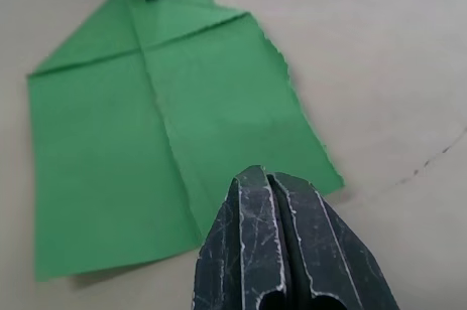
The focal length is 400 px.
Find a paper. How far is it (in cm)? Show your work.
Position in the image: (166, 96)
Edge pixels: (35, 148), (275, 49)
Size in the image = sqrt((275 - 35)**2 + (148 - 49)**2) = 260 px
Actual size ~ 8.4 cm
Distance = focal length * actual size / size in the image = 400 * 8.4 / 260 = 12.9 cm
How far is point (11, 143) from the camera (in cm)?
12.8
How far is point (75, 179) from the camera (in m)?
0.12
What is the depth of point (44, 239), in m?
0.11
